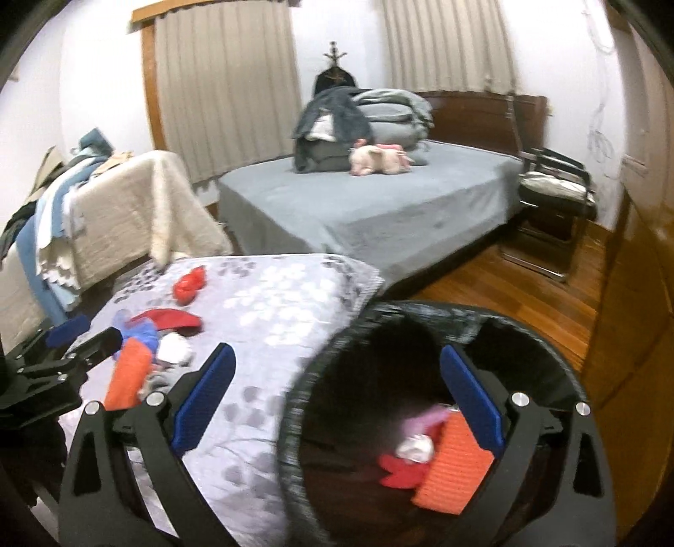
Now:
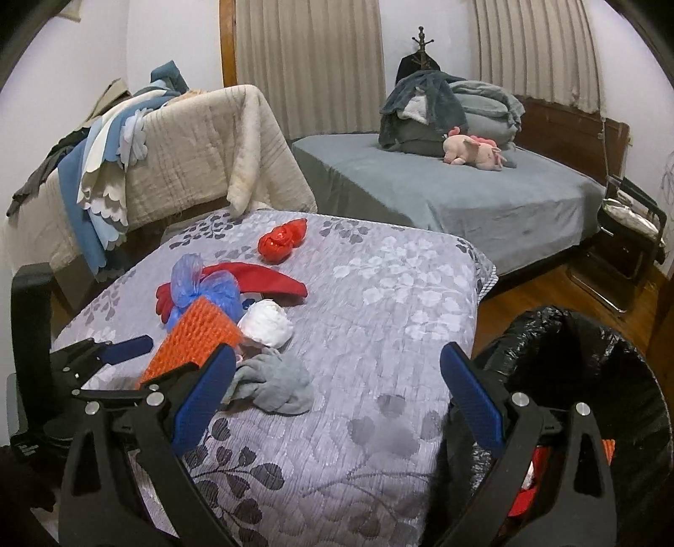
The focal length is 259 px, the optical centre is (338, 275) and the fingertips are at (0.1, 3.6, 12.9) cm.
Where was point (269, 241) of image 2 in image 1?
[178, 288]
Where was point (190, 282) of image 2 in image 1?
[124, 329]
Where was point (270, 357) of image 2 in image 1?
[174, 369]
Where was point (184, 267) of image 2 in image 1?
[118, 319]
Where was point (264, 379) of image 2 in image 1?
[168, 383]
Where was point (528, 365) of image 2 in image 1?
[372, 356]
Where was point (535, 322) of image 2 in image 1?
[362, 320]
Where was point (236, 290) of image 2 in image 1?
[154, 330]
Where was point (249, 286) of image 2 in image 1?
[163, 325]
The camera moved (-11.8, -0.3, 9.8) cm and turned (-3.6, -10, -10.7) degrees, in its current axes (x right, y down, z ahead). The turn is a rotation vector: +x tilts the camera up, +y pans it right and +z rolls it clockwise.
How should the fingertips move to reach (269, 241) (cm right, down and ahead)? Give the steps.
Match in image 1: (178, 288)
Lens distortion: too large to triangulate
Estimated depth ≈ 35.7 cm
Right of the camera ≈ -9.7 cm
Down from the camera ≈ -4.9 cm
From the fingertips = (right, down, depth) - fingertips = (-9.7, -4.9, 35.7) - (0.1, 3.6, 12.9) = (-9.8, -8.5, 22.8) cm
If I closed now, would that point be between the fingertips? no
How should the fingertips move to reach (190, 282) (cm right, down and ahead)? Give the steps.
Match in image 1: (124, 329)
Lens distortion: too large to triangulate
Estimated depth ≈ 23.2 cm
Right of the camera ≈ -15.0 cm
Down from the camera ≈ 0.7 cm
From the fingertips = (right, down, depth) - fingertips = (-15.0, 0.7, 23.2) - (0.1, 3.6, 12.9) = (-15.1, -2.9, 10.3) cm
If I closed now, would that point be between the fingertips? no
